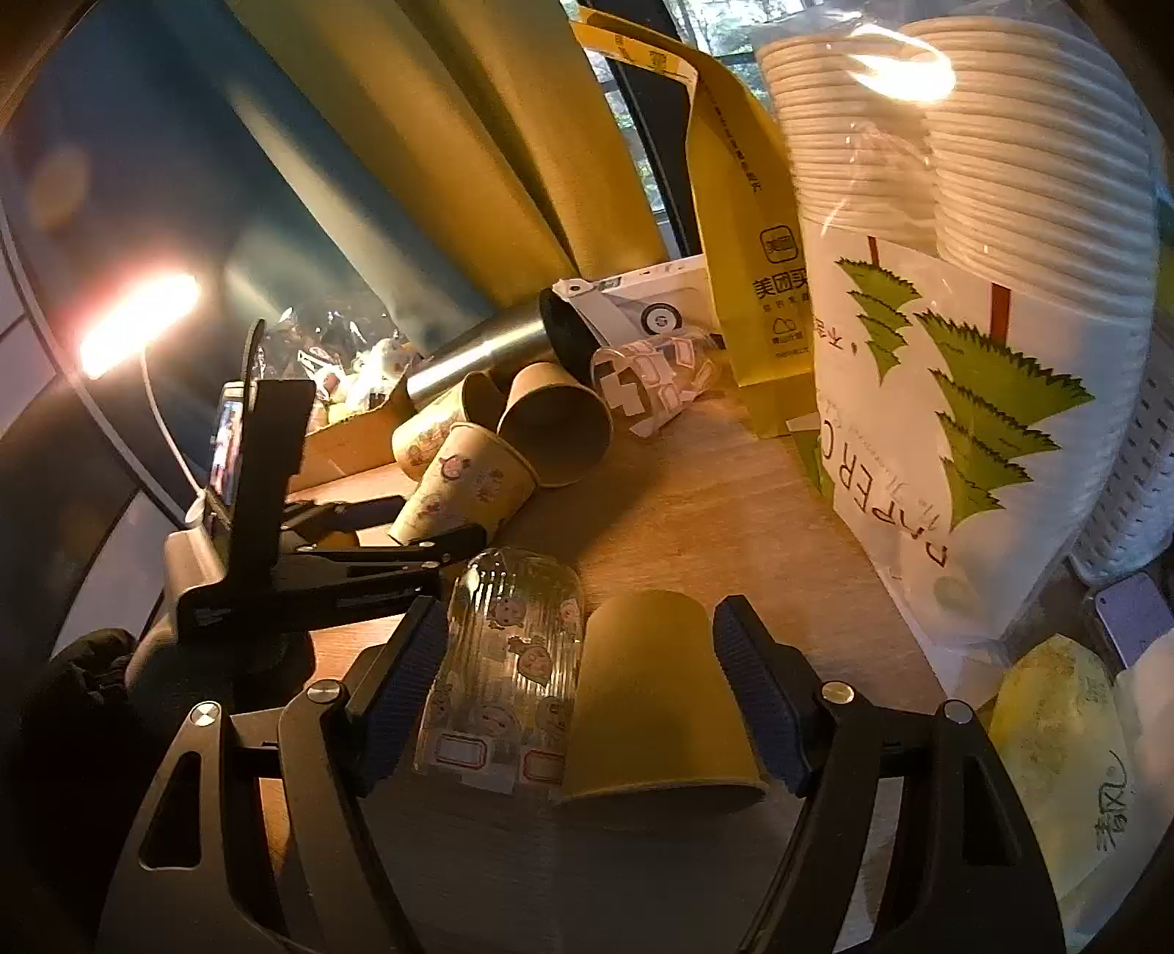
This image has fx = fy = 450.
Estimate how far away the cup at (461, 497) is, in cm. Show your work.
Physical span ~ 5.7 cm
Endpoints: (423, 473), (503, 523)
Span in pixels = sqrt((503 - 423)**2 + (523 - 473)**2) = 94 px
Distance = focal length * physical span / span in pixels = 450 * 5.7 / 94 = 27.3 cm
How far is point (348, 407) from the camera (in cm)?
40.8
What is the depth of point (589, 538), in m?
0.27
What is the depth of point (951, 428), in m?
0.10
